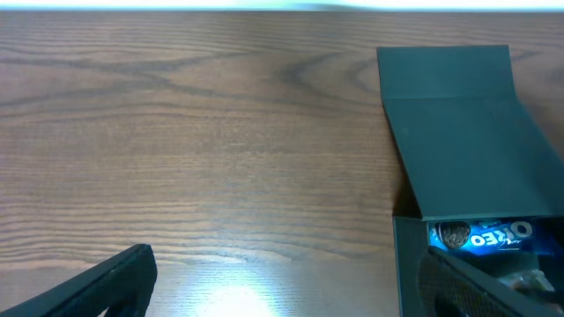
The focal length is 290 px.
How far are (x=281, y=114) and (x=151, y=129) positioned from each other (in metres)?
0.179

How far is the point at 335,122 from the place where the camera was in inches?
15.76

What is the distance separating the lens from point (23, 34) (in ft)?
1.308

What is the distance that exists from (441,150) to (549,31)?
288 millimetres

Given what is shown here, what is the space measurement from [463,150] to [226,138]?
12.10 inches

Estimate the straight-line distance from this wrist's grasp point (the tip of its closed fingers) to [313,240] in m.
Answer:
0.296

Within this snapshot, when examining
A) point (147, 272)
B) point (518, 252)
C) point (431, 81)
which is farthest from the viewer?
point (431, 81)

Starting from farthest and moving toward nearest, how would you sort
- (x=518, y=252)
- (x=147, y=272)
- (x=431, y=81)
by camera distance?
1. (x=431, y=81)
2. (x=518, y=252)
3. (x=147, y=272)

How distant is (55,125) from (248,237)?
30.4 cm

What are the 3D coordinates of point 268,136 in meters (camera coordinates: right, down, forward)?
(-0.022, -0.031, 0.394)

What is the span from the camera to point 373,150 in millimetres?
397

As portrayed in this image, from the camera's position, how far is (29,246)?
36.4 cm

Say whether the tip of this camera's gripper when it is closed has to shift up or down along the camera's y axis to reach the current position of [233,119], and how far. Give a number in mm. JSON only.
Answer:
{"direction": "up", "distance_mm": 88}

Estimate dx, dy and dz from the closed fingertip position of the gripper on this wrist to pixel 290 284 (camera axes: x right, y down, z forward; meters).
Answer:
(0.009, 0.130, 0.275)

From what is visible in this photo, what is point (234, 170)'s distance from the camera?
38.6 centimetres

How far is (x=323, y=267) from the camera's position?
1.229 ft

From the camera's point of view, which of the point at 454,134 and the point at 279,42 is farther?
the point at 279,42

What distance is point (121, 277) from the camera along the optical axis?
77 millimetres

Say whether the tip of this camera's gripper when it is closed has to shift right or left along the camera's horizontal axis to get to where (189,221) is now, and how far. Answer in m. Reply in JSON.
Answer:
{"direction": "left", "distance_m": 0.124}

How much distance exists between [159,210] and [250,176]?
12.7 cm

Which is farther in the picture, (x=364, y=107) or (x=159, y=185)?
(x=364, y=107)

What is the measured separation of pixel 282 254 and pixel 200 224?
114mm

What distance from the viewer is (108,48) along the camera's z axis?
40.1 cm

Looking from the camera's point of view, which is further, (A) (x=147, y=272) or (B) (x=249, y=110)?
(B) (x=249, y=110)

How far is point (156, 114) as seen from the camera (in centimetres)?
39.2

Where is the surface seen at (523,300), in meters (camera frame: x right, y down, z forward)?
(0.051, 0.030, 0.060)

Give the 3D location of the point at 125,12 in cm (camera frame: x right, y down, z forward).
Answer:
(-22.9, -21.1, 40.9)
